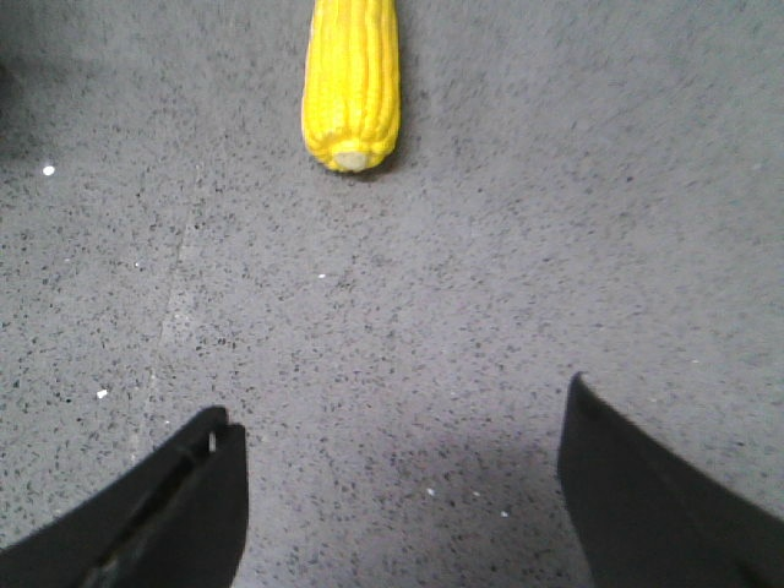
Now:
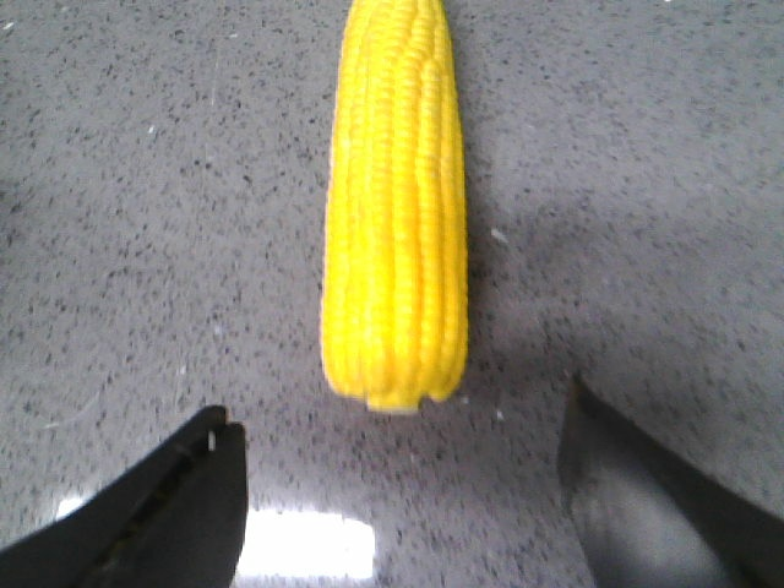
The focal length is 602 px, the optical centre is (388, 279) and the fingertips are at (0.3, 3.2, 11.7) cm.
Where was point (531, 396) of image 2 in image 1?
[446, 180]
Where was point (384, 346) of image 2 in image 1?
[343, 110]
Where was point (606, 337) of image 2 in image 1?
[497, 149]
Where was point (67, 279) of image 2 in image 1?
[123, 115]
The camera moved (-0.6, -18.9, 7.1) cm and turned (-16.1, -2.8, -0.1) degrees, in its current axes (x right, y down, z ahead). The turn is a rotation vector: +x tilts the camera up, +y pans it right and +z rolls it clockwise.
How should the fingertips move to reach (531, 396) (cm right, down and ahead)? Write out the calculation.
Match in image 1: (446, 180)
Lens distortion: small
Corrected for the turn = (446, 180) rotated by (16.1, 2.8, 0.1) degrees = (483, -9)
Shift in y = -9 - 396 = -405 px
Pixels from centre = -9 - 279 = -288 px
Depth = (focal length * move down - pixels from centre * move ahead) / shift = (602 * (-18.9) - (-288) * 7.1) / (-405) = (-11377.8 - (-2044.8)) / (-405) = -9333 / (-405) = 23.0 cm
Right of the camera = (x - centre x) * depth / focal length = (531 - 388) * 23.0 / 602 = 5.5 cm
Down from the camera = (y - centre y) * depth / focal length = (396 - 279) * 23.0 / 602 = 4.5 cm
Offset = (right, down, depth) - fingertips = (5.5, 4.5, 23.0) - (0.3, 3.2, 11.7) = (5.2, 1.3, 11.3) cm
Would closing now pinch that exact spot? no
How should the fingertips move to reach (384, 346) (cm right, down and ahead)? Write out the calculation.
Match in image 1: (343, 110)
Lens distortion: small
Corrected for the turn = (343, 110) rotated by (16.1, 2.8, 0.1) degrees = (369, -93)
Shift in y = -93 - 346 = -439 px
Pixels from centre = -93 - 279 = -372 px
Depth = (focal length * move down - pixels from centre * move ahead) / shift = (602 * (-18.9) - (-372) * 7.1) / (-439) = (-11377.8 - (-2641.2)) / (-439) = -8736.6 / (-439) = 19.9 cm
Right of the camera = (x - centre x) * depth / focal length = (384 - 388) * 19.9 / 602 = -0.1 cm
Down from the camera = (y - centre y) * depth / focal length = (346 - 279) * 19.9 / 602 = 2.2 cm
Offset = (right, down, depth) - fingertips = (-0.1, 2.2, 19.9) - (0.3, 3.2, 11.7) = (-0.4, -1.0, 8.2) cm
Would closing now pinch that exact spot? no
